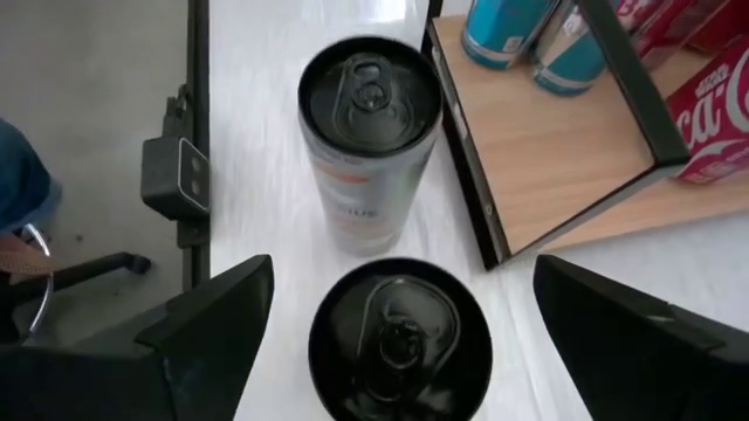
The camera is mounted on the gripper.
With pixel rows counted downward from the top edge, which has the smaller row number, the red Coca-Cola can at <708, 104> or the blue can at <506, 22>?
the blue can
If this photo were mirrored by mistake, on which side of the red Coca-Cola can at <708, 104> would the blue can at <506, 22> appear, left or right?
right
Which half of the picture (left or right) would you mask so that the blue can at <506, 22> stays visible?
left
Which half of the photo could you skip when looking for the red Coca-Cola can at <708, 104>, right or left?
left
